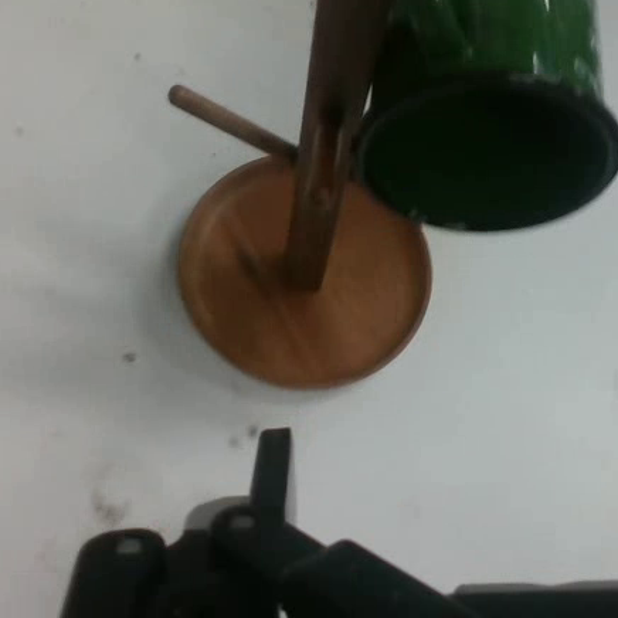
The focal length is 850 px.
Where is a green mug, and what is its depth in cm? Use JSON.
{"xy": [493, 108], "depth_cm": 33.3}
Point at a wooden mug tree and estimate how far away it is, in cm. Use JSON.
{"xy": [330, 122], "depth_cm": 32.0}
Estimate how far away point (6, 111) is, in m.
0.54
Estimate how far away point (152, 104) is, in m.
0.55
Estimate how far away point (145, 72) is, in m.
0.56
